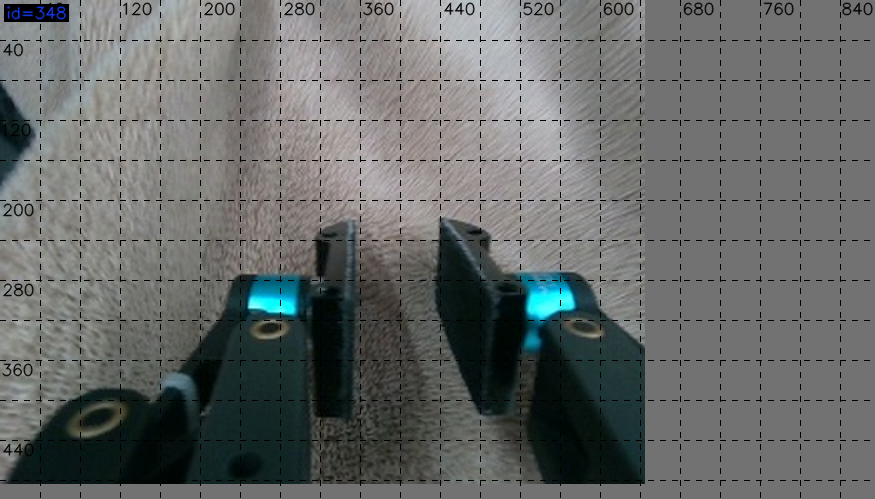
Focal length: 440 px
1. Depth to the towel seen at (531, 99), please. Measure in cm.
15.1 cm
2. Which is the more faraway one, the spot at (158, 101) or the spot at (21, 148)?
the spot at (21, 148)
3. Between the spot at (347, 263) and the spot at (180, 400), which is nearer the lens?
the spot at (180, 400)
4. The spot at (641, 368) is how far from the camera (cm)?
5.8 cm
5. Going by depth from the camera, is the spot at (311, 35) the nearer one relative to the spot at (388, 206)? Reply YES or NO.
NO
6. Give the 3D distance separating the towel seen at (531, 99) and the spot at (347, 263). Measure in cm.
10.8 cm
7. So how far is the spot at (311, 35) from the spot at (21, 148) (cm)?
20.4 cm
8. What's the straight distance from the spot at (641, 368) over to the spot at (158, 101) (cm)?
10.7 cm
